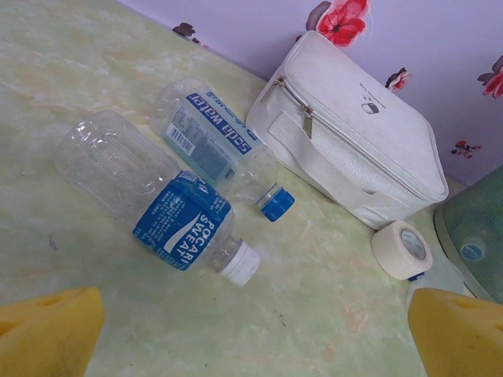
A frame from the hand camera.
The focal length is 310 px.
[request] If you rotated this photo by 180 degrees, would the white cap at column 244, row 266 be the lower of the two, compared with the blue cap at column 278, row 204?
[reply] no
[request] Scanning this photo from bottom to top, which do you reach first, the blue cap at column 278, row 204 or the white cap at column 244, row 266?
[reply] the white cap
